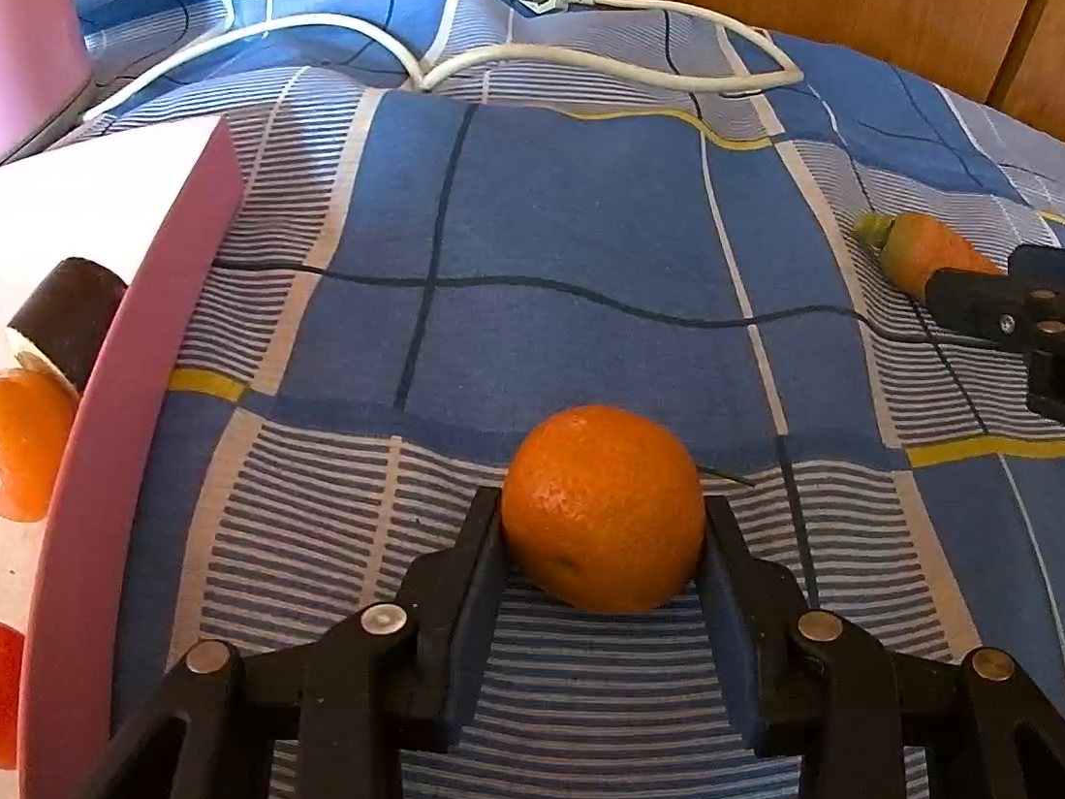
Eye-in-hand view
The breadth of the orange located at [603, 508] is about 4 cm.
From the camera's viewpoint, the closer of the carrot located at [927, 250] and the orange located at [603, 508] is the orange.
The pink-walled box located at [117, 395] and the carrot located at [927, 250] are 23 cm apart.
